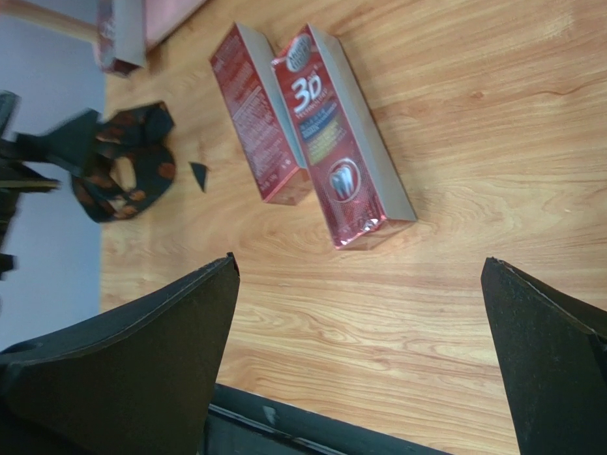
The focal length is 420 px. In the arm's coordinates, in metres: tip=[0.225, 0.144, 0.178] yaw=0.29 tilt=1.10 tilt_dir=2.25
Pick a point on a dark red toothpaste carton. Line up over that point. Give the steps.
Dark red toothpaste carton: pixel (362, 198)
Going straight down, the gripper lands at: (513, 260)
Gap right in the image ~ -0.100 m
Gap up in the image ~ 0.047 m
Image right, in the arm's axes = (cos(yaw), sin(yaw)) = (cos(0.29), sin(0.29)) = (0.958, 0.286)
Image up, in the arm's axes = (-sin(yaw), cos(yaw)) = (-0.286, 0.958)
Move = gap right * image right + gap up * image up = -0.100 * (0.958, 0.286) + 0.047 * (-0.286, 0.958) = (-0.109, 0.016) m
Goal = tip + move = (0.225, 0.144) + (-0.109, 0.016) = (0.116, 0.160) m
Length of the move = sqrt((-0.109)**2 + 0.016**2) = 0.110 m
Lined up before the move (within 0.02 m)? 0.110 >= 0.02, so no
